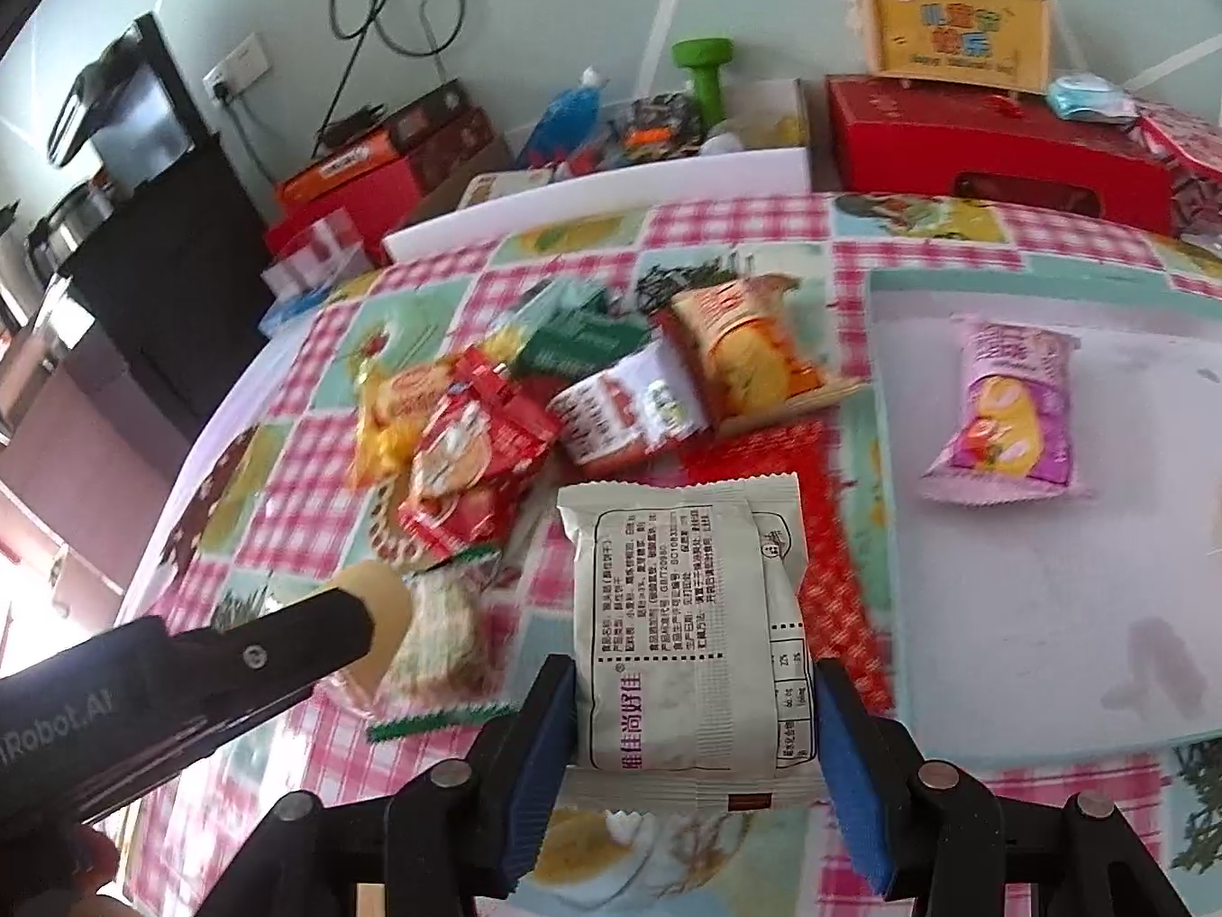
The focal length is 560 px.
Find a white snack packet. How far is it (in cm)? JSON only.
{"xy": [692, 618], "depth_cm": 11.7}
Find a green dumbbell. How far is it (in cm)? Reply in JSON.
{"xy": [705, 72], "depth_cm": 48.7}
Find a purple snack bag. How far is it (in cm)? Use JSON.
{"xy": [1007, 419], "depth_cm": 17.4}
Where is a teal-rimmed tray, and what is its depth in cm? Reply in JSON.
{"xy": [1075, 715], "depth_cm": 14.6}
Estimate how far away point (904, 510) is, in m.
0.20
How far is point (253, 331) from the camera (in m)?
0.56
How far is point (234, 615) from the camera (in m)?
0.26
